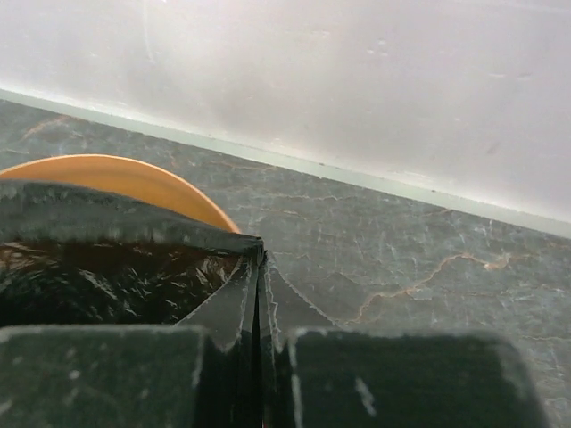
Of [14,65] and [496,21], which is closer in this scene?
[496,21]

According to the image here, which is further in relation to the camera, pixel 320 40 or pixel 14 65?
pixel 14 65

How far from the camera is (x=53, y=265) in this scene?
0.552ft

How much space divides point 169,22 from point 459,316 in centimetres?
44.9

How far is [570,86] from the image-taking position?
0.347 metres

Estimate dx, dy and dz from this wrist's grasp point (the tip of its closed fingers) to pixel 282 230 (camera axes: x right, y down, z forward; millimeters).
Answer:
(6, 3, 326)

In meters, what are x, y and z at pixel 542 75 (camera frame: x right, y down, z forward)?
(0.221, -0.120, 0.346)

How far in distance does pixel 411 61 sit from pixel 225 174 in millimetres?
266

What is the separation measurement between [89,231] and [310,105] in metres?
0.349

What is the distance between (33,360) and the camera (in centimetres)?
3.1

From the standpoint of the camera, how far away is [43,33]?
0.495 metres

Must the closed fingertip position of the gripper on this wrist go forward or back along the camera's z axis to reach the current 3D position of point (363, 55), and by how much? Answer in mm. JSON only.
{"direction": "forward", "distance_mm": 233}

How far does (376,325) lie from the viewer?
41.6cm

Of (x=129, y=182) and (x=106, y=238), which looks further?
(x=129, y=182)

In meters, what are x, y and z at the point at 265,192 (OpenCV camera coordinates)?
(-0.027, -0.028, 0.504)

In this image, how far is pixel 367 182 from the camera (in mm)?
508

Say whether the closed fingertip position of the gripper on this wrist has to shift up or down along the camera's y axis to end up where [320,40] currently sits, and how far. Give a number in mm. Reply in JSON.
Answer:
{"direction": "up", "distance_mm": 188}

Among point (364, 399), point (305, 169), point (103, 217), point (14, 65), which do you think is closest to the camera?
point (364, 399)

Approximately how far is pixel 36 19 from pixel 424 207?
54.9 centimetres

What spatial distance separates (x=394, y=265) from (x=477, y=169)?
5.86 inches

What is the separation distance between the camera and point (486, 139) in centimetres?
42.2

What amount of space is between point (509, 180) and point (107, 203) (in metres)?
0.452

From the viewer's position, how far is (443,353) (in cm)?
3.3

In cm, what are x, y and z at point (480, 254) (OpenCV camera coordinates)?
(22.2, 4.7, 45.4)

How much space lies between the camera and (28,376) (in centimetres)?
3.0

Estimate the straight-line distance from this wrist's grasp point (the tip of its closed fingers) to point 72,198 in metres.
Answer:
0.084

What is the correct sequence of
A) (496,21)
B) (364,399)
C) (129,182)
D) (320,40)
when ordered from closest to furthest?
(364,399)
(129,182)
(496,21)
(320,40)
